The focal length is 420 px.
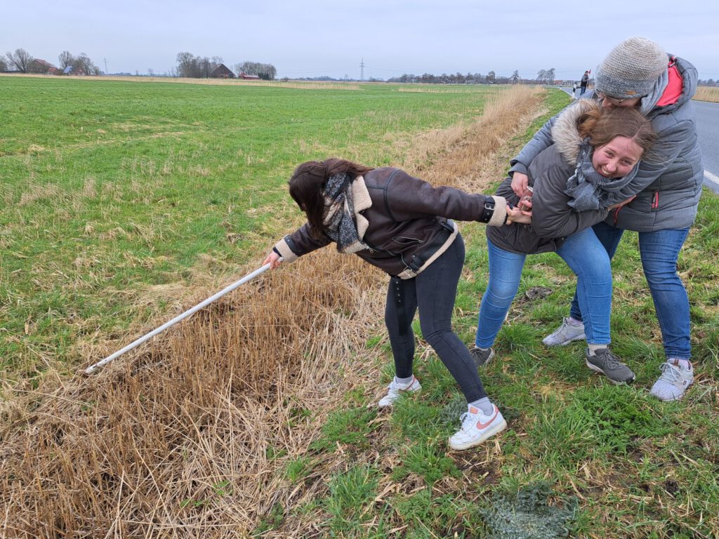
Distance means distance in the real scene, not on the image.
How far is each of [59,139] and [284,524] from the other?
1530 cm

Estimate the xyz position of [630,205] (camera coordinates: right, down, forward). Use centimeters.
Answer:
(150, -35, 234)

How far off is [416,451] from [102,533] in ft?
6.10

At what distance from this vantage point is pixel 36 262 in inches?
221

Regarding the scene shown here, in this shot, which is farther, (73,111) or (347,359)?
(73,111)

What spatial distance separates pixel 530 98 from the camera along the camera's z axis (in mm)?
30750

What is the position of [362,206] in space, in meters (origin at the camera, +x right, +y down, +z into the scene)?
(0.02, -0.31, 2.06)

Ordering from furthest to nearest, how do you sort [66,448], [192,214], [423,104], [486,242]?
[423,104] > [192,214] > [486,242] > [66,448]

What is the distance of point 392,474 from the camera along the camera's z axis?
7.79 ft

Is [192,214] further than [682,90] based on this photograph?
Yes

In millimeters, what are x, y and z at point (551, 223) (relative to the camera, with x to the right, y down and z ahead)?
(979, -234, 2158)

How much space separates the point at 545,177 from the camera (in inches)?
85.5

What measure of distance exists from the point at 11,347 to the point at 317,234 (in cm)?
362

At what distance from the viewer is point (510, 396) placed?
105 inches

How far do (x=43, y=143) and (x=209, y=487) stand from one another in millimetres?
14072

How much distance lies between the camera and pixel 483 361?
2.90m

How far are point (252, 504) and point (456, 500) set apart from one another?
120 cm

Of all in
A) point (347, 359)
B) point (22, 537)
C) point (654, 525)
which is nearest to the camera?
point (654, 525)

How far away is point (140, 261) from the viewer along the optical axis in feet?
19.2

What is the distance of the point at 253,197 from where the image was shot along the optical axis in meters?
9.02

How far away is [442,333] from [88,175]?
10104 mm

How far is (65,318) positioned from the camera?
451cm
